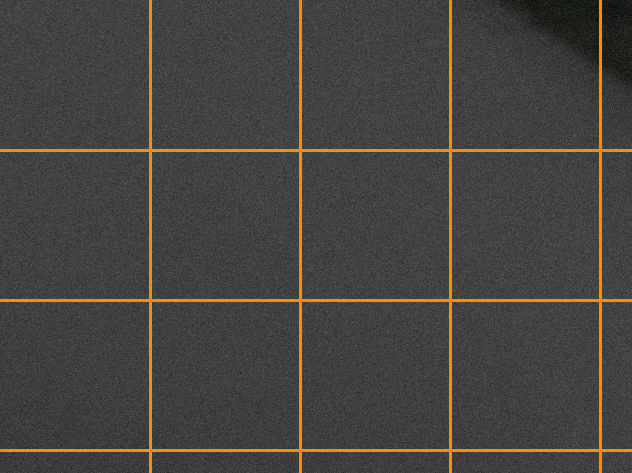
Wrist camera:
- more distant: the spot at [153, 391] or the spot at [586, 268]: the spot at [586, 268]
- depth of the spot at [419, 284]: 204 mm
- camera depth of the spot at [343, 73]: 276 mm
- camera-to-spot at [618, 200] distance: 241 mm
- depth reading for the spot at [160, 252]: 202 mm
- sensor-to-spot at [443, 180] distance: 237 mm
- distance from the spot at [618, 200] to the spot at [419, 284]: 73 mm
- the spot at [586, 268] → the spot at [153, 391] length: 110 mm
